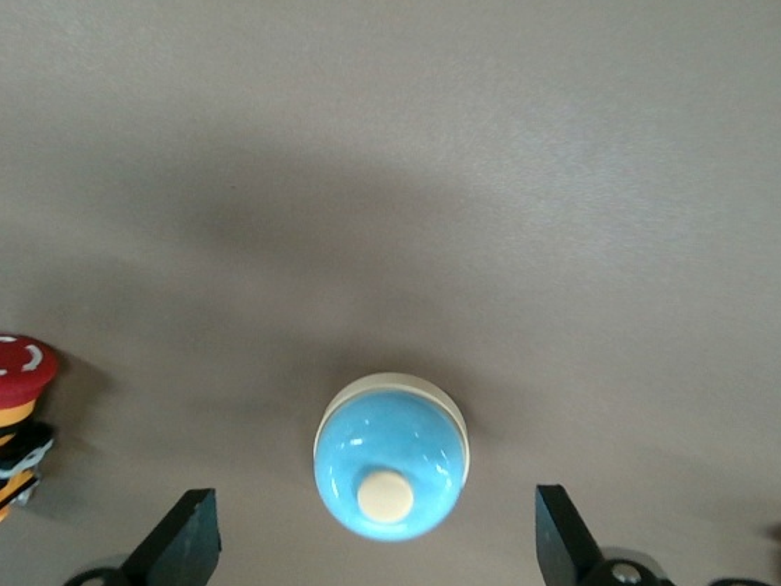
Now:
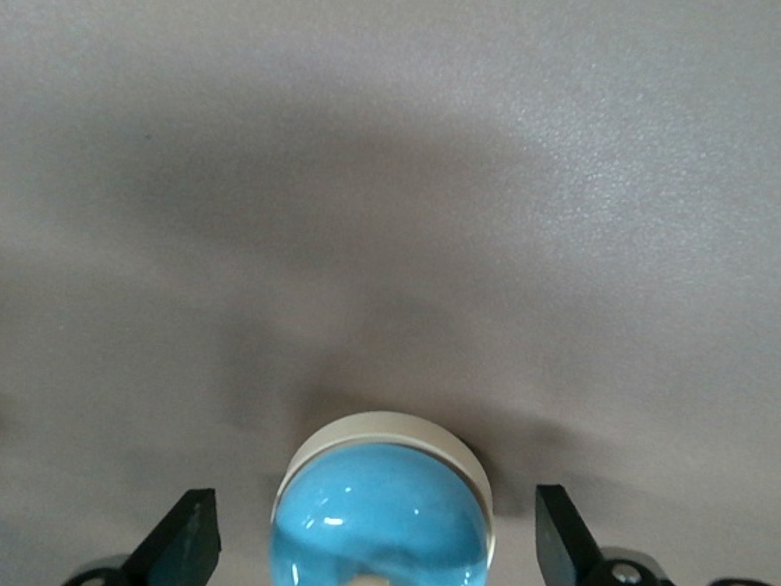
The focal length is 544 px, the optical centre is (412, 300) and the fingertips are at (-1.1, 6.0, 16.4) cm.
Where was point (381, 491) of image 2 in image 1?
[391, 421]
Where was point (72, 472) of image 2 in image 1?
[169, 420]
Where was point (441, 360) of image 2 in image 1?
[430, 334]
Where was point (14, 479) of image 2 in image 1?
[127, 427]
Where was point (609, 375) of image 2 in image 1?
[545, 345]
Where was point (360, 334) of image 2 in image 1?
[374, 317]
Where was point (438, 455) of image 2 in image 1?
[429, 398]
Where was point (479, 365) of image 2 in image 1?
[456, 338]
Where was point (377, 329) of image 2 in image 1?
[385, 313]
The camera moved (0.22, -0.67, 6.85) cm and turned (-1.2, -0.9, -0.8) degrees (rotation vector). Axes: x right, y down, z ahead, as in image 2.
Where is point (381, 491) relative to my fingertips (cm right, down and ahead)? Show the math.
In image 1: (391, 421)
Lens distortion: small
Corrected for the turn = (391, 421) rotated by (1.2, 0.9, 0.8) degrees = (398, 409)
Shift in y = 409 - 491 = -82 px
Pixels from centre = 409 - 300 = 109 px
Depth = (focal length × move down - pixels from centre × move ahead) / shift = (544 × (-0.67) - 109 × 6.85) / (-82) = (-364.48 - 746.65) / (-82) = -1111.13 / (-82) = 13.6 cm
Right of the camera = (x - centre x) × depth / focal length = (381 - 412) × 13.6 / 544 = -0.8 cm
Down from the camera = (y - centre y) × depth / focal length = (491 - 300) × 13.6 / 544 = 4.8 cm
From the fingertips = (right, down, depth) - fingertips = (-0.8, 4.8, 13.6) - (-1.1, 6.0, 16.4) = (0.3, -1.2, -2.8) cm
Would the fingertips close on that exact spot? maybe
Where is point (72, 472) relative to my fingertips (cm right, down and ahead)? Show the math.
In image 1: (169, 420)
Lens distortion: small
Corrected for the turn = (169, 420) rotated by (1.2, 0.9, 0.8) degrees = (179, 404)
Shift in x = 179 - 72 = 107 px
Pixels from centre = 179 - 412 = -233 px
Depth = (focal length × move right - pixels from centre × move ahead) / shift = (544 × 0.22 - (-233) × 6.85) / 107 = (119.68 - (-1596.05)) / 107 = 1715.73 / 107 = 16.0 cm
Right of the camera ≈ -10.1 cm
Down from the camera ≈ 5.2 cm
From the fingertips = (right, down, depth) - fingertips = (-10.1, 5.2, 16.0) - (-1.1, 6.0, 16.4) = (-9.0, -0.8, -0.4) cm
Would the fingertips close on that exact spot? no
